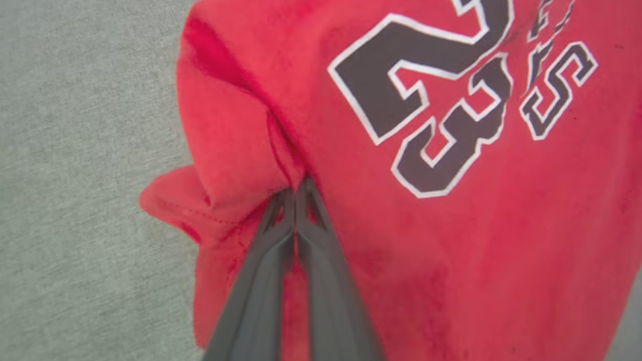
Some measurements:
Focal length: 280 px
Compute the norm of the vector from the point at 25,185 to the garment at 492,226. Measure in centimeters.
25.3 centimeters
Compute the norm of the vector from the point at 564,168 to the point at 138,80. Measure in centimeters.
25.9 centimeters
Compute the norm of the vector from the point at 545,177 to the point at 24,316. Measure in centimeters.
28.8 centimeters
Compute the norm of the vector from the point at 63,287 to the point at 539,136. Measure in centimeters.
27.3 centimeters
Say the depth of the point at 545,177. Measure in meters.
0.166 meters
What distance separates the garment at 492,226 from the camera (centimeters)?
15.5 centimeters
